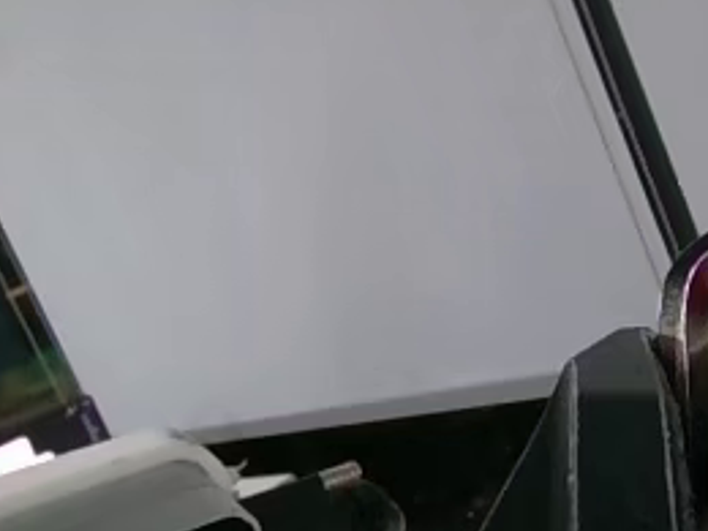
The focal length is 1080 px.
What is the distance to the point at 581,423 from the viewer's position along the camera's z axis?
0.073 meters

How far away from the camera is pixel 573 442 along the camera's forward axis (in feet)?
0.236

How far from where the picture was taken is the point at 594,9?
950 mm

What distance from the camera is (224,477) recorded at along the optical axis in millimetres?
169

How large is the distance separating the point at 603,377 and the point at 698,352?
1.4 centimetres

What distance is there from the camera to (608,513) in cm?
6.5

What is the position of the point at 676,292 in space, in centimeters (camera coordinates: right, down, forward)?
(2.9, 0.2, 9.4)

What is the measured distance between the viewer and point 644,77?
922 mm

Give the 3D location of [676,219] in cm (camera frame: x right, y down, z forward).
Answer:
(29.5, -4.3, 95.5)

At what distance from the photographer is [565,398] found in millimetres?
79

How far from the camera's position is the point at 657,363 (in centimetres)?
8.4

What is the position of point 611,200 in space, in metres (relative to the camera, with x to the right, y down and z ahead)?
(0.252, -0.065, 1.033)

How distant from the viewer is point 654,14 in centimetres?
89.2
